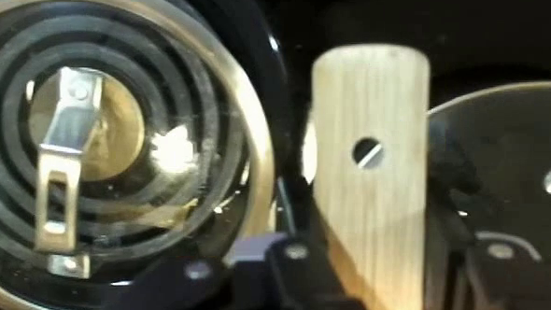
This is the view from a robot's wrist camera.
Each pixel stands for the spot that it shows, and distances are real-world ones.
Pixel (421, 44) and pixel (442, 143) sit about 5.2 cm from each other.
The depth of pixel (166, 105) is 31.0 cm.
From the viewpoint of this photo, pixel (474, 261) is 13.3 cm away.
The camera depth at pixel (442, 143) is 30.2 cm.
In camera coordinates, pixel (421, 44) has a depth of 32.4 cm.
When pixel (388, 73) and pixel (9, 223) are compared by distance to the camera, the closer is pixel (388, 73).
